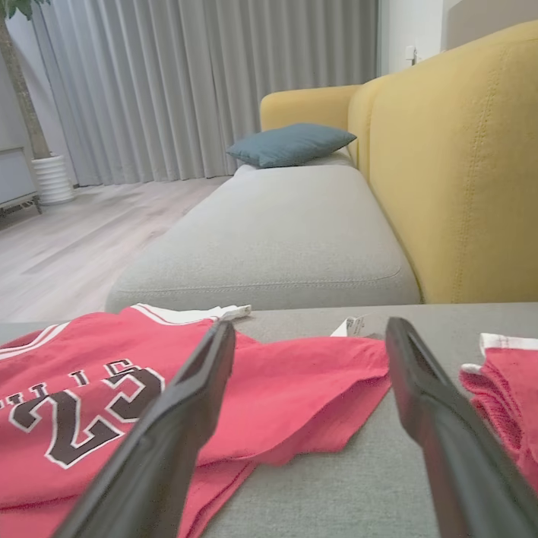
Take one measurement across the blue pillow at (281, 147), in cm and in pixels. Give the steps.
Actual span ≈ 51.9 cm
Endpoints: (237, 158), (348, 132)
Span in pixels = √((348 − 237)² + (158 − 132)²) = 114 px
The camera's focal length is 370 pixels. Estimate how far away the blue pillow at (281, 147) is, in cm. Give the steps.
Distance from the camera = focal length × actual span / span in pixels = 370 × 51.9 / 114 = 168.4 cm
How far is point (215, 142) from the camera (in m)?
3.513
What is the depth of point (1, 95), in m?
2.829
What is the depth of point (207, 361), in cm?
9.2
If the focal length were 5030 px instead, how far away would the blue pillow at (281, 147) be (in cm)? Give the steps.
Distance from the camera = focal length × actual span / span in pixels = 5030 × 51.9 / 114 = 2290.0 cm
